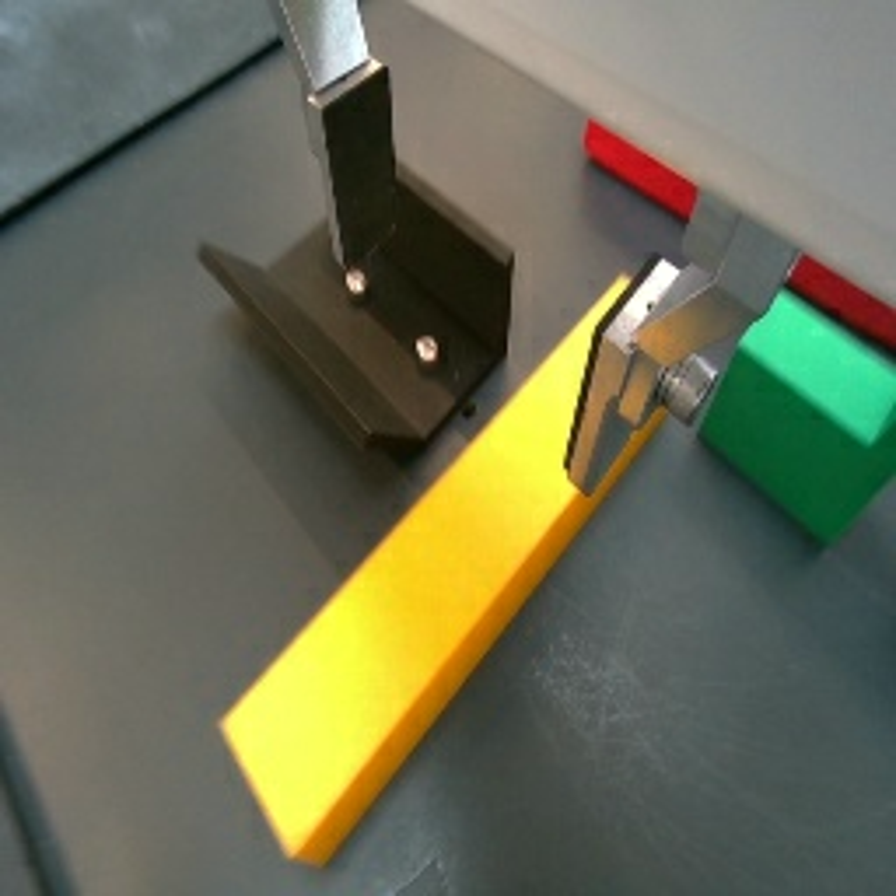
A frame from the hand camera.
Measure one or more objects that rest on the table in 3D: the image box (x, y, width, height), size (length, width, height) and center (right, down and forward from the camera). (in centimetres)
yellow rectangular block: [220, 280, 442, 584], [18.0, 4.2, 3.7], [1.1, 3.2, 20.2] cm
black metal bracket: [200, 60, 314, 392], [11.6, 8.5, 12.7], [-4.4, -7.4, 22.0] cm

